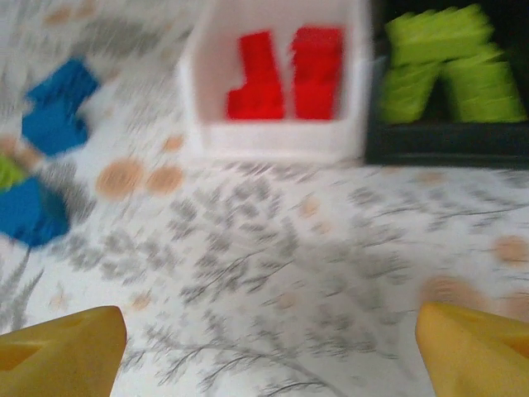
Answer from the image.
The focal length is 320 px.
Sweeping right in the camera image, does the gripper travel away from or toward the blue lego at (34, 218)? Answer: away from
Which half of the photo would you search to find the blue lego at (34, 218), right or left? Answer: left
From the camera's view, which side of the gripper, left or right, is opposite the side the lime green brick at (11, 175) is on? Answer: right
